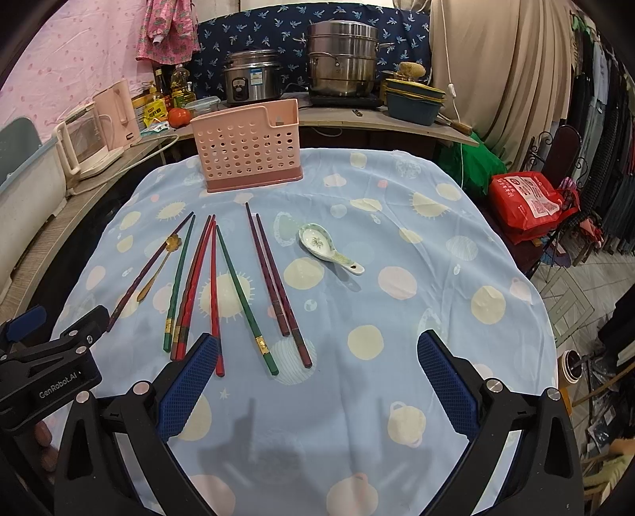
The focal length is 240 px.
Query: Find out if the spot at pixel (172, 180) is farther than 70 cm from the camera
(Y/N)
Result: N
Query: whats closer to the camera the spot at pixel (197, 184) or the spot at pixel (173, 371)
Result: The spot at pixel (173, 371)
Query: How far back from the lens is the spot at pixel (271, 216)? Round it.
Result: 36 cm
Query: how far away is the spot at pixel (214, 455) from the camera in this shot
Round it.
Result: 15 cm
